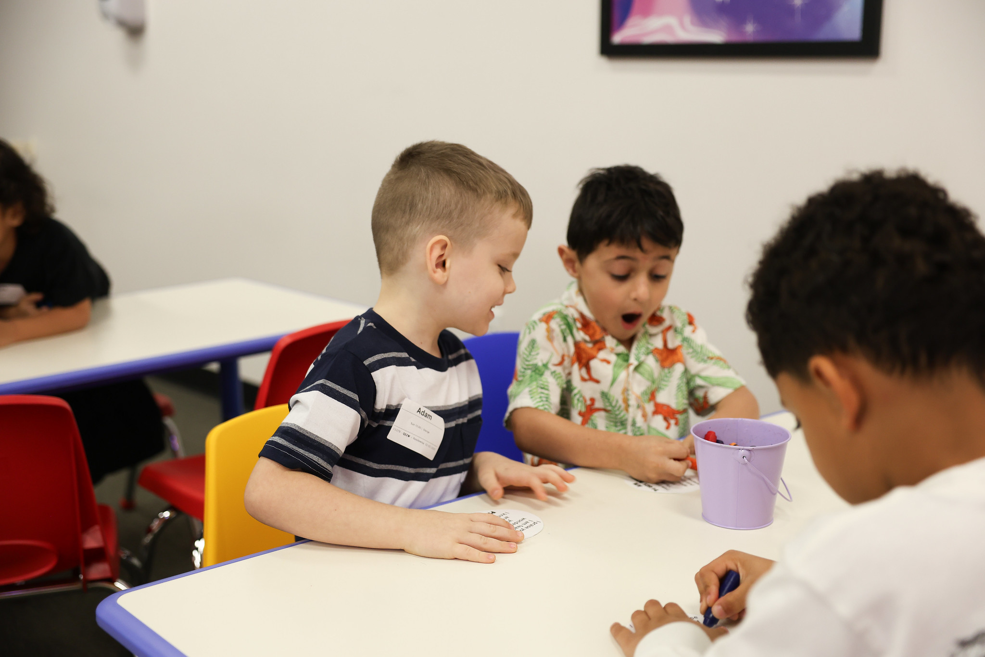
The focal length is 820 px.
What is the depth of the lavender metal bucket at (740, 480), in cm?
117.3
